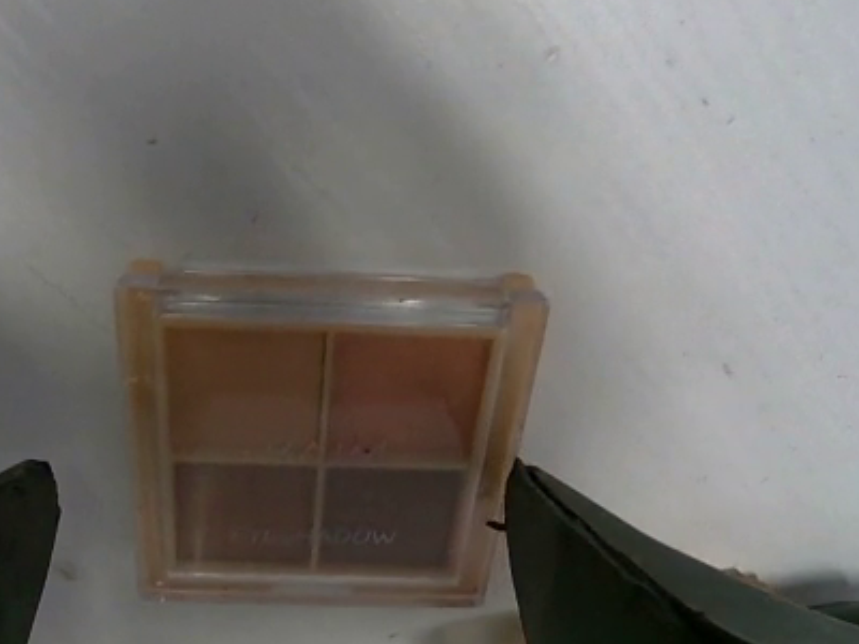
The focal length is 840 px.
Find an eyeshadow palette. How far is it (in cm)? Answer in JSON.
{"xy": [329, 419], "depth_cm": 14.9}
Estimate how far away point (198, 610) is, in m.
0.178
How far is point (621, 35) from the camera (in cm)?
11.8
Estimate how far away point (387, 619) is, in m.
0.182
